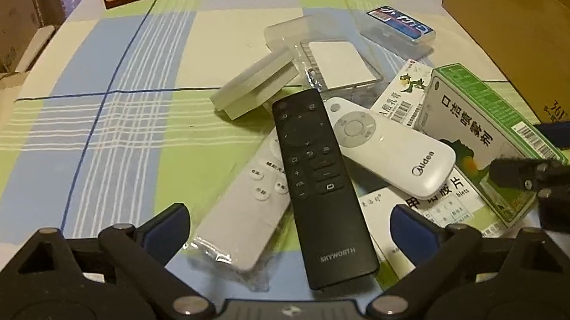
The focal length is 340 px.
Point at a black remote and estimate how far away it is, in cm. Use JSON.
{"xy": [338, 250], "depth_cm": 17.5}
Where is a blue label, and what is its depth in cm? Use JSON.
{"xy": [401, 22], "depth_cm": 38.5}
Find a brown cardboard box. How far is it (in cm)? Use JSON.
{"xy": [568, 53], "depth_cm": 26.0}
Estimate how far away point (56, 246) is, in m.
0.07
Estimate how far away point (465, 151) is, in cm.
21.5
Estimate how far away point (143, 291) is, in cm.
6.3
